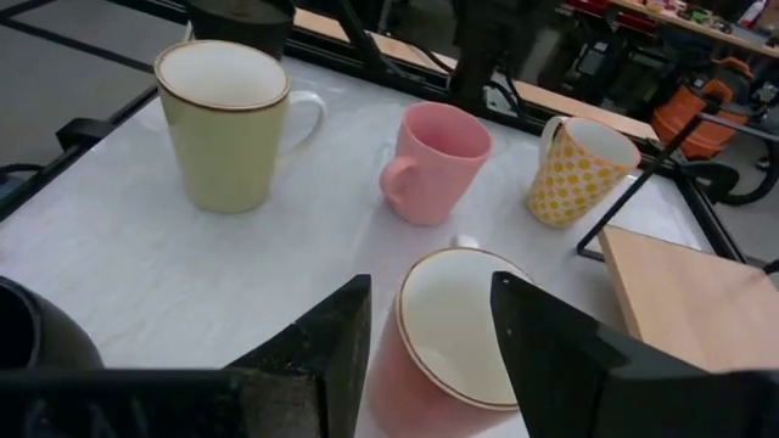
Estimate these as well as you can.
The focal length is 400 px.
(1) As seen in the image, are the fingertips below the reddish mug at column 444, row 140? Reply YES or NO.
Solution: YES.
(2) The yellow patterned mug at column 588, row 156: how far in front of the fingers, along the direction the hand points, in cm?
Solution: Around 28.4cm forward.
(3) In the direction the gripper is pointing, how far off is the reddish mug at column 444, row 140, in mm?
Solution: 302mm along the approach axis.
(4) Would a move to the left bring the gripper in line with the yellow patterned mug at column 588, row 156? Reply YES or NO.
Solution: NO
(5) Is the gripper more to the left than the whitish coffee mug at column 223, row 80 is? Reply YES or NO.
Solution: NO
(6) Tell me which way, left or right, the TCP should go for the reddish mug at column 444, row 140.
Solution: Pretty sure it's right.
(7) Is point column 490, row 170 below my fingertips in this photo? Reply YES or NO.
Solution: NO.
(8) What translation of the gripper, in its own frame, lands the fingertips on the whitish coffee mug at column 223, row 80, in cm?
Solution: Move the gripper 13.5cm left, 5.1cm up and 20.9cm forward.
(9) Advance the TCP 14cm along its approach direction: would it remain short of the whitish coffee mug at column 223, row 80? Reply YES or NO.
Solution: YES
